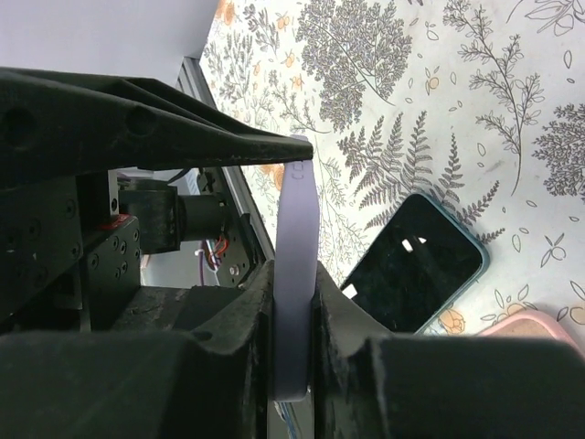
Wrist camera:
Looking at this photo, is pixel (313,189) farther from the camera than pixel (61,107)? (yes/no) Yes.
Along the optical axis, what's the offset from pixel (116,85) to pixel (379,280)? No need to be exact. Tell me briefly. The additional distance from the camera to pixel (379,280), beyond pixel (116,85), is 15 cm.
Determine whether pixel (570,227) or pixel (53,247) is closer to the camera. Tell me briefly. For pixel (570,227) versus pixel (53,247), closer to the camera is pixel (53,247).
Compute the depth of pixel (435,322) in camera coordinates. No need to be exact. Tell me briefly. Pixel (435,322) lies at roughly 25 cm from the camera.
